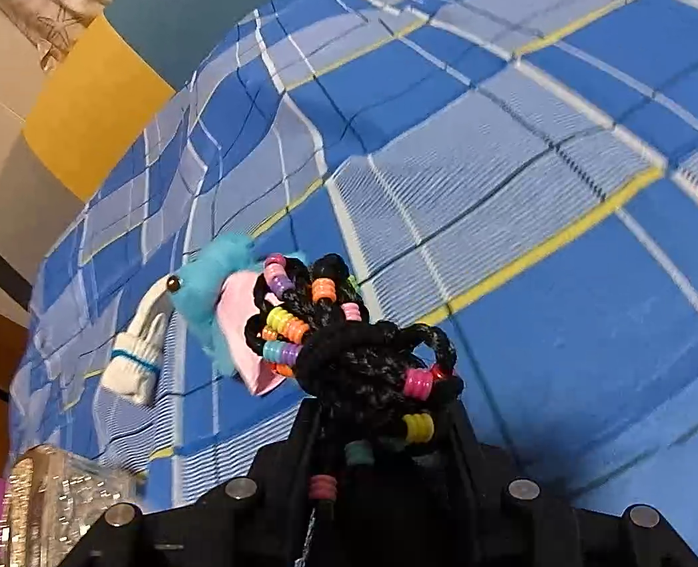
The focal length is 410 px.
<question>What's the camera's distance to the beaded black braids at x=356, y=363? No need to be exact.</question>
<answer>11 centimeters.</answer>
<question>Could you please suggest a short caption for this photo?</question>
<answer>Beaded black braids on plaid fabric</answer>
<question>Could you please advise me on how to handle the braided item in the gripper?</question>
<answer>Hold it gently around the thick middle and avoid tugging on the loops or beads.</answer>
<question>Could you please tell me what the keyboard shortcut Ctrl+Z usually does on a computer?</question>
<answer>Undoes the last action</answer>
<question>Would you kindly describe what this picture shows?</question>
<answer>A black gripper is at a bundle of black braided cords with colourful beads, above a blue plaid cloth where a soft-looking blue and pink item and a white bundle with a blue band also lie.</answer>
